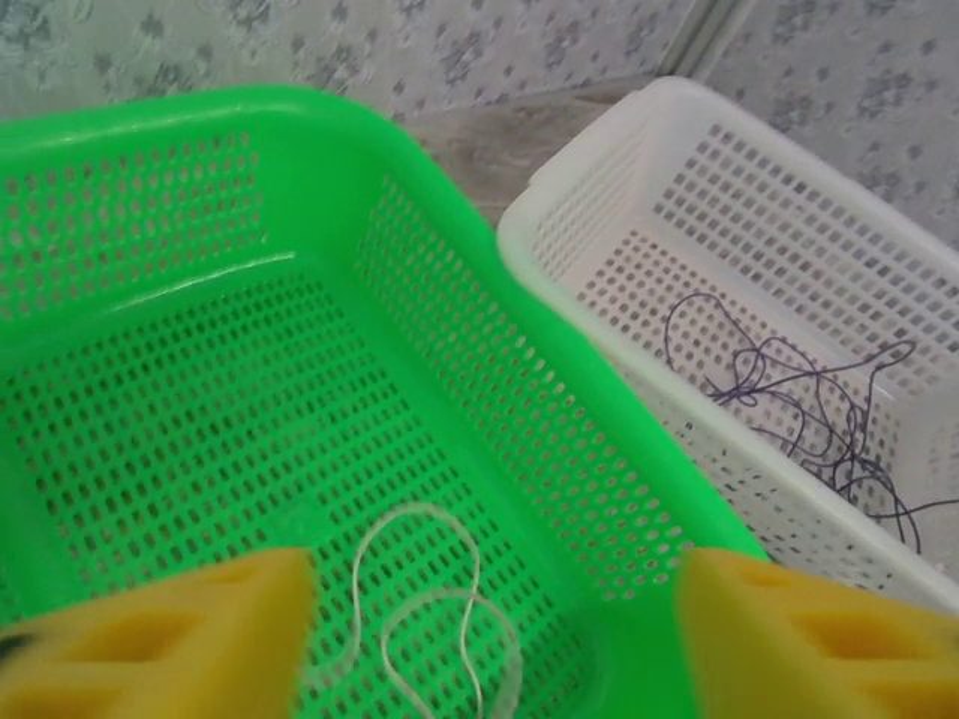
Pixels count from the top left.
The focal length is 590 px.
Determine the lateral and vertical displacement of the end effector required to align it with the green basket located at <180, 195> in the gripper's frame.
Answer: 16.0 centimetres to the left and 1.9 centimetres up.
Work out how far the gripper fingertips are from the white basket located at <779, 225>.
Answer: 42.6 centimetres away.
What's the remaining forward stroke to the green basket located at <180, 195>?
Answer: Approximately 23.4 centimetres.
